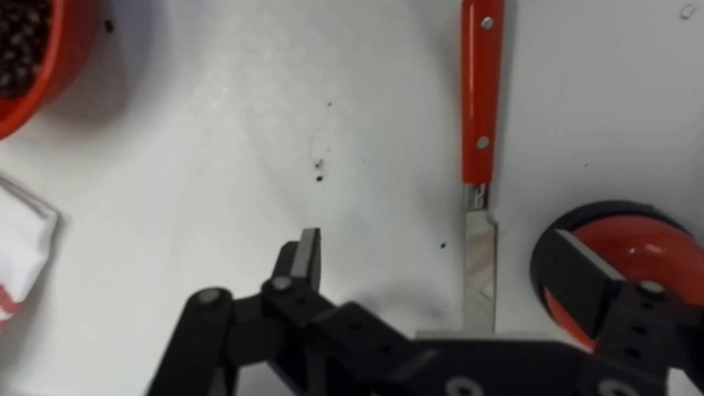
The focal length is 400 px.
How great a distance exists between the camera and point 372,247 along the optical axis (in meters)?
0.23

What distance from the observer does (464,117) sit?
0.628ft

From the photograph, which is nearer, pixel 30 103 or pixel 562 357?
pixel 562 357

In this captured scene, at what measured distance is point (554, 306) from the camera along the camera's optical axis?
18.4 centimetres

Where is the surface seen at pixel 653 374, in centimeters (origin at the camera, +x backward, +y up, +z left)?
(-7.8, -3.4, -5.8)

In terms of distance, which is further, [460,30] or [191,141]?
[191,141]

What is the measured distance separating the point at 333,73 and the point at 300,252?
0.11 metres

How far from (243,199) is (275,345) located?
134 millimetres

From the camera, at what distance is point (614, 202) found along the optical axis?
0.19m

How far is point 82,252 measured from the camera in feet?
0.89

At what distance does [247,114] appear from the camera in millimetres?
220

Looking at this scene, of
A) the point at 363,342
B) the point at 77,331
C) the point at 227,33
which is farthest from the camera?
the point at 77,331

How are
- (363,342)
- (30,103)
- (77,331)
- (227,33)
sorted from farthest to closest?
(77,331) → (227,33) → (30,103) → (363,342)

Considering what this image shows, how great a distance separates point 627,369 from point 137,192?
0.26 meters

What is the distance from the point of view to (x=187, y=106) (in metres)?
0.23

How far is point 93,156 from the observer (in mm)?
248

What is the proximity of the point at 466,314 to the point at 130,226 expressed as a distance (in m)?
0.21

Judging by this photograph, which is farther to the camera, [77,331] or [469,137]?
[77,331]

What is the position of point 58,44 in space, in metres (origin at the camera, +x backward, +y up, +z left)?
(-0.168, 0.064, 0.121)

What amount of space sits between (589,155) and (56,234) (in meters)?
0.32

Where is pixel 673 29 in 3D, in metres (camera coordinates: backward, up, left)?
(-0.171, 0.072, -0.136)

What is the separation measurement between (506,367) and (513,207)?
5.14 inches

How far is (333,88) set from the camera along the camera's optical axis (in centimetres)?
20.7
